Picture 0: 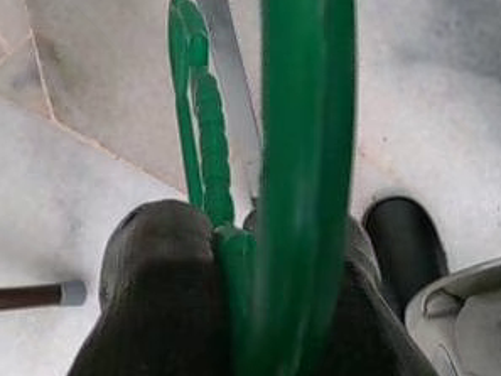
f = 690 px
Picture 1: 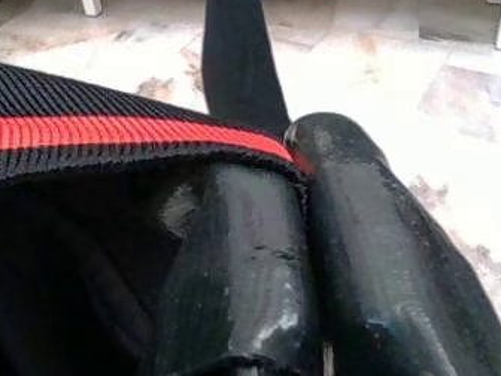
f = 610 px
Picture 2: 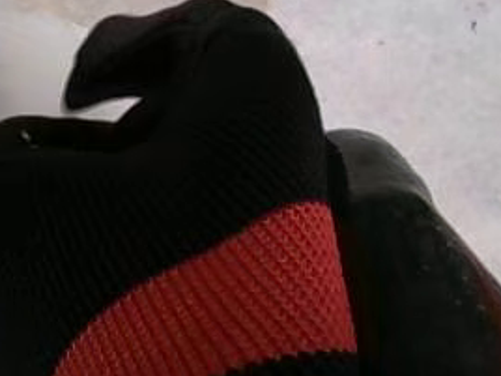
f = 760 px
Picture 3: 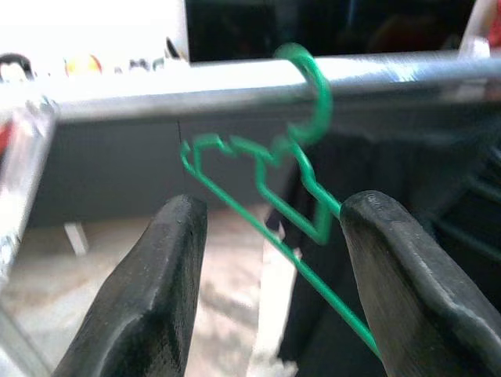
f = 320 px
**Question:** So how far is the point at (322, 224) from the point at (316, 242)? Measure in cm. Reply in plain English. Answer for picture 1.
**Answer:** My estimate is 0.2 cm.

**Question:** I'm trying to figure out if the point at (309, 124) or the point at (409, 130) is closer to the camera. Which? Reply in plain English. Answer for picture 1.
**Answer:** The point at (309, 124) is closest.

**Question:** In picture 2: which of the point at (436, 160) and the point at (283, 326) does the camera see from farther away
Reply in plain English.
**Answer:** The farther one is the point at (436, 160).

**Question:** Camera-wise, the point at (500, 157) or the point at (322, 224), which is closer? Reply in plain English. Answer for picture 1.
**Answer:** The point at (322, 224) is closer to the camera.

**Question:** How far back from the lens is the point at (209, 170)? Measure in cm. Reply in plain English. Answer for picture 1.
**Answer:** 7.3 cm from the camera.

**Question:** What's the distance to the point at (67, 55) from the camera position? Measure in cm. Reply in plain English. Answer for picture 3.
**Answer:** Around 103.8 cm.

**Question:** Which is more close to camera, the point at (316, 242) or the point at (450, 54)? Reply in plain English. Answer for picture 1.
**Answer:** It looks like the point at (316, 242) is nearer.

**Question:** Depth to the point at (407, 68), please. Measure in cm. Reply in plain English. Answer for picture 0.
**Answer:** 61.7 cm.

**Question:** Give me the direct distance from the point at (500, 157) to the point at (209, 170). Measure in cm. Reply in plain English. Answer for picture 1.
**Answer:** Straight line: 114.7 cm.

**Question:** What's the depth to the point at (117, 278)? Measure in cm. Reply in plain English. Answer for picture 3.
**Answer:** The depth is 6.2 cm.

